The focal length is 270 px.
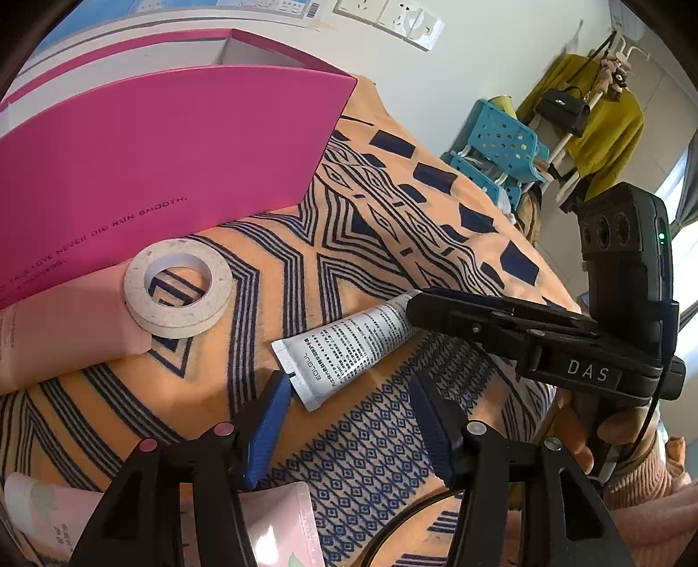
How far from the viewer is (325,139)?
0.159 meters

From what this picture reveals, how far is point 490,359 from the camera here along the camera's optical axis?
0.562ft

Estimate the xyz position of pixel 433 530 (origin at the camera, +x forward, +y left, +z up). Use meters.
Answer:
(0.091, -0.044, -0.125)

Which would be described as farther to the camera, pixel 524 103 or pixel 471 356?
pixel 524 103

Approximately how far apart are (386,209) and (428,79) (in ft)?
1.606

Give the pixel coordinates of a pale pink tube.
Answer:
(62, 335)

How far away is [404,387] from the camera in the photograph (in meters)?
0.139

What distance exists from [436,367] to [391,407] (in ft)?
0.138

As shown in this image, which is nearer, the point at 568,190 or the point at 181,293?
the point at 181,293

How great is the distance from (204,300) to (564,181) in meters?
1.265

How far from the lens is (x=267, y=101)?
11.0 cm

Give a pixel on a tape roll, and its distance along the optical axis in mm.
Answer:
[178,288], 126 mm

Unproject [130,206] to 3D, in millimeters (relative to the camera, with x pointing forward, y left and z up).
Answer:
(101, 110, 42)

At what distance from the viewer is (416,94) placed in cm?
50.2

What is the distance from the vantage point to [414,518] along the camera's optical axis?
0.094 meters

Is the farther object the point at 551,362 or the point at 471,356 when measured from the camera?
the point at 471,356

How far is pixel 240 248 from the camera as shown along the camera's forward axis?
0.512 feet

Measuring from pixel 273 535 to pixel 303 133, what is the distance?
0.651ft

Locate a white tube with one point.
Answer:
(345, 349)

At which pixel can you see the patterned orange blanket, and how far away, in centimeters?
(305, 260), 17.0 centimeters

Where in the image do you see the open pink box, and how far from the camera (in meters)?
(164, 150), 0.093 meters

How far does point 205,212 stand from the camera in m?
0.146
